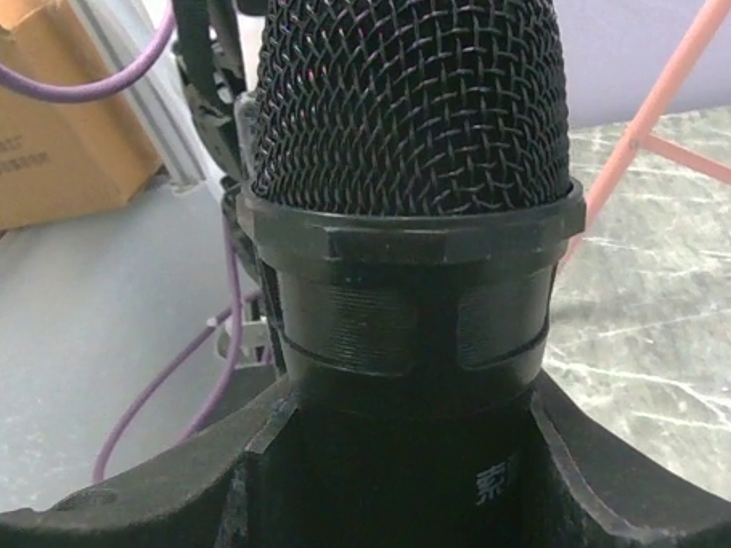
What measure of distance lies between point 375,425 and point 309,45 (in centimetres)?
5.2

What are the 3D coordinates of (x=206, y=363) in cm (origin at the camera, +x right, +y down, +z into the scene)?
(-12.9, 7.4, 59.3)

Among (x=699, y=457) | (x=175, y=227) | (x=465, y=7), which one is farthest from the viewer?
(x=175, y=227)

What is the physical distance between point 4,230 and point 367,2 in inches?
37.55

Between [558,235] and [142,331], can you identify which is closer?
[558,235]

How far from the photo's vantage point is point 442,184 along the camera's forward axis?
0.281 feet

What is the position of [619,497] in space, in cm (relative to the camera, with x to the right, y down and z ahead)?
(2.7, 2.4, 7.1)

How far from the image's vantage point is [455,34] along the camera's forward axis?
8.3 centimetres

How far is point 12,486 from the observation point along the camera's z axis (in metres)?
0.557

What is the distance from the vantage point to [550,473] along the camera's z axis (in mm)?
85

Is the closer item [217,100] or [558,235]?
[558,235]

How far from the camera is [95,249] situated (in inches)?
31.84

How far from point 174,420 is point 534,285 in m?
0.501

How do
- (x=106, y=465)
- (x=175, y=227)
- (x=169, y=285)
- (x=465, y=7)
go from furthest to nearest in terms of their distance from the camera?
(x=175, y=227) → (x=169, y=285) → (x=106, y=465) → (x=465, y=7)

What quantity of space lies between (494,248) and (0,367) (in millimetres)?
705

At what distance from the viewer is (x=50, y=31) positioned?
75.5cm

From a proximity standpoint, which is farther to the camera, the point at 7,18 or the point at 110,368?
the point at 7,18

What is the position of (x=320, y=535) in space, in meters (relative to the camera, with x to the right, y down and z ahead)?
(-0.007, 0.043, 0.116)

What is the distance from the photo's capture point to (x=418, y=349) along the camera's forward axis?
9.3 cm

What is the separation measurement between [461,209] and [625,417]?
1.256ft

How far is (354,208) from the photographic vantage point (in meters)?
0.088

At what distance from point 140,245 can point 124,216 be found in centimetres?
8.6

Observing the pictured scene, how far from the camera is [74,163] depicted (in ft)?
2.690
